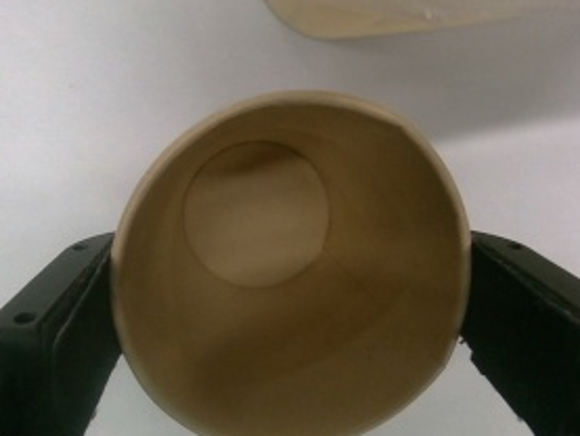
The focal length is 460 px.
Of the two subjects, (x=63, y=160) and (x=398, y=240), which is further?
(x=63, y=160)

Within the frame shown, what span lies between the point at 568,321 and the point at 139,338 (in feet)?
0.221

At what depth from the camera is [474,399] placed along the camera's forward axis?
207mm

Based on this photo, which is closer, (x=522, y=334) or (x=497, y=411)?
(x=522, y=334)

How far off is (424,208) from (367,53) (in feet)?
0.300

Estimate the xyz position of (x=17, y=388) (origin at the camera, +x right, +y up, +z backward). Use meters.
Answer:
(-0.038, -0.024, -0.059)

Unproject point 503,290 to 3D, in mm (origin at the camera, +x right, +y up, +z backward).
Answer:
(37, -13, -83)

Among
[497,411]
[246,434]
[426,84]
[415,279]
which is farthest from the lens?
[497,411]

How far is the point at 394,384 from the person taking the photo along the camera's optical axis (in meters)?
0.086

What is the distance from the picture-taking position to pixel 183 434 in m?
0.186

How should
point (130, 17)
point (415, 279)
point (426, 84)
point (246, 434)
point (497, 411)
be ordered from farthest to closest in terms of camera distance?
point (497, 411) → point (426, 84) → point (130, 17) → point (415, 279) → point (246, 434)

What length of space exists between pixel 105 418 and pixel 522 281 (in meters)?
0.167

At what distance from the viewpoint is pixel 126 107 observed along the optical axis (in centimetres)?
15.4

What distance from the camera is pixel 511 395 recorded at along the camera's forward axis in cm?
8.2

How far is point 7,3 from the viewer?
0.461 feet

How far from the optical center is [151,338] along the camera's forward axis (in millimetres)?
82

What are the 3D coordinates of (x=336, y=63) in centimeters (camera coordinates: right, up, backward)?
(1.6, 5.4, -16.4)

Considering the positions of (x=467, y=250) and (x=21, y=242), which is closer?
(x=467, y=250)

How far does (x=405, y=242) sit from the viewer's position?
0.102 m

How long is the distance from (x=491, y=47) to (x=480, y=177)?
1.85 inches

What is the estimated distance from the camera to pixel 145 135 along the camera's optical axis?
157 millimetres

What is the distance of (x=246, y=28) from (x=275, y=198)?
5.9cm

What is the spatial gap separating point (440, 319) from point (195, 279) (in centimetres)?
7.6
